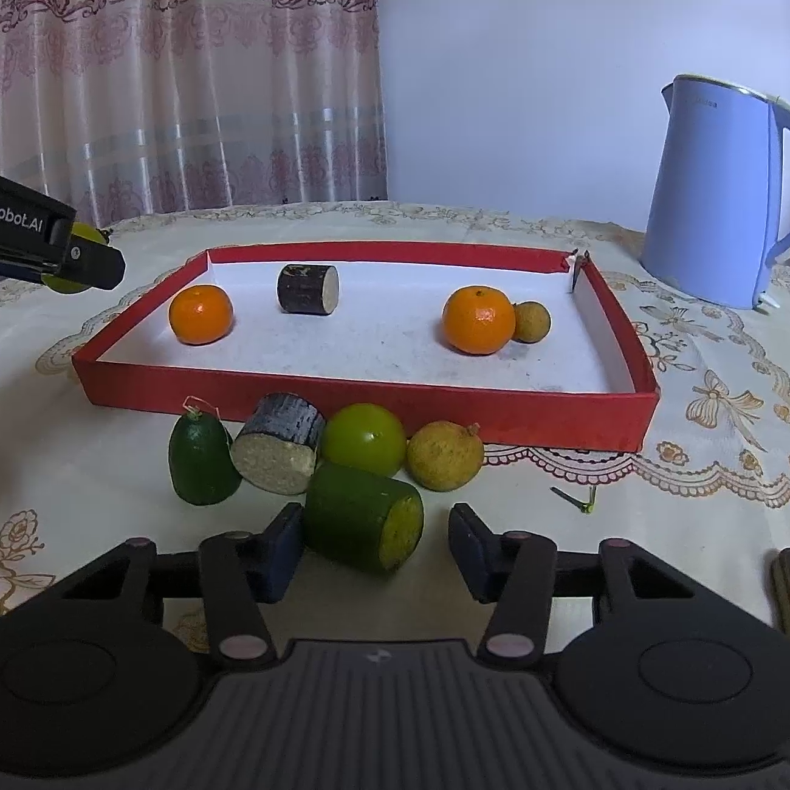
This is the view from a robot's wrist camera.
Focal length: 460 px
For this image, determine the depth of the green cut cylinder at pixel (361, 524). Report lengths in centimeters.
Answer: About 14.0 cm.
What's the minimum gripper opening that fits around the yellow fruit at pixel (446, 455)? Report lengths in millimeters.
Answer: Something like 31 mm.
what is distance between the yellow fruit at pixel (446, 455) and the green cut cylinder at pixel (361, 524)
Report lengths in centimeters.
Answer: Looks like 4.8 cm.
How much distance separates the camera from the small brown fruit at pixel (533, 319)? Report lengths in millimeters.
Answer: Estimated at 260 mm.
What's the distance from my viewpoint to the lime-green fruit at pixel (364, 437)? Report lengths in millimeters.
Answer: 170 mm.
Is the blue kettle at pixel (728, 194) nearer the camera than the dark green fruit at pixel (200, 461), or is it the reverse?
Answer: The dark green fruit, I think.
